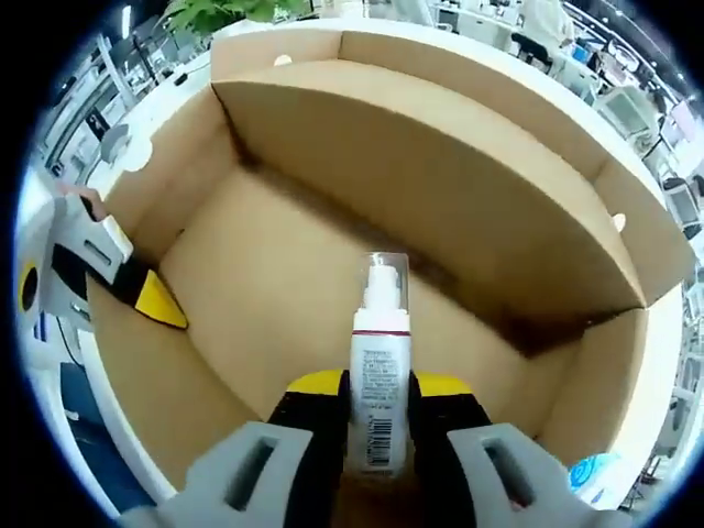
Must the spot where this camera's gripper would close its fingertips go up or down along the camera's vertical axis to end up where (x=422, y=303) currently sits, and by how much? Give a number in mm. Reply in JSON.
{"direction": "up", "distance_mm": 35}

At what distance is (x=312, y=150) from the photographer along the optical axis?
11.6 cm

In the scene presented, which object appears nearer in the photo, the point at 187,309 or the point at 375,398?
the point at 375,398

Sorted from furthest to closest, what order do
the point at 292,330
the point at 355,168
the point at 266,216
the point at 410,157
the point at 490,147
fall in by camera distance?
the point at 266,216, the point at 292,330, the point at 355,168, the point at 410,157, the point at 490,147

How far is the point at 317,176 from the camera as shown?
0.459 feet

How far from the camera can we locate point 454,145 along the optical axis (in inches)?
2.57

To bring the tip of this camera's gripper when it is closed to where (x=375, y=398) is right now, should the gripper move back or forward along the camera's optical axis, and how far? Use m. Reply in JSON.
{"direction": "back", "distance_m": 0.033}

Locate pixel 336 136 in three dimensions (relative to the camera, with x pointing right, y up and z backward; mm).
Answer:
(-15, 62, -96)

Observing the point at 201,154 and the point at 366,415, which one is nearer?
the point at 366,415

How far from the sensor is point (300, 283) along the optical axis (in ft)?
0.461

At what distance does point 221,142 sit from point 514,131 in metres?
0.223

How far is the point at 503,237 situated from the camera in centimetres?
8.4

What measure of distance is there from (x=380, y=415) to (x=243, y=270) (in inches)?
4.92

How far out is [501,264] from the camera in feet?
0.321

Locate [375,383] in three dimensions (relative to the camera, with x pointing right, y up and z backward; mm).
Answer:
(4, -52, -97)

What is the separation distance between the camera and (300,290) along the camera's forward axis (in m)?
0.139

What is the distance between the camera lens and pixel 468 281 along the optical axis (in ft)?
0.425

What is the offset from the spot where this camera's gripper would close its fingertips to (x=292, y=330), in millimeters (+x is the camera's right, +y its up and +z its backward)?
(-57, 18, -3)

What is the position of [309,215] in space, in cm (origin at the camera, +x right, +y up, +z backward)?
(-4.1, 3.8, -15.7)

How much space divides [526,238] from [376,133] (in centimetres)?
7.2

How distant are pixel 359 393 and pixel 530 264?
9.6 cm

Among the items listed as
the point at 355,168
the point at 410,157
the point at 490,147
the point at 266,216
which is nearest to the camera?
the point at 490,147

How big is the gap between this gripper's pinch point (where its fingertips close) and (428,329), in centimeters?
3.1

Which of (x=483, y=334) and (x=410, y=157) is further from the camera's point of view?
(x=483, y=334)

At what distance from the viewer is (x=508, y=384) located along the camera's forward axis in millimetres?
115

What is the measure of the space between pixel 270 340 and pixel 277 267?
1.86 inches

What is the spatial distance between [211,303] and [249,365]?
5.3 cm
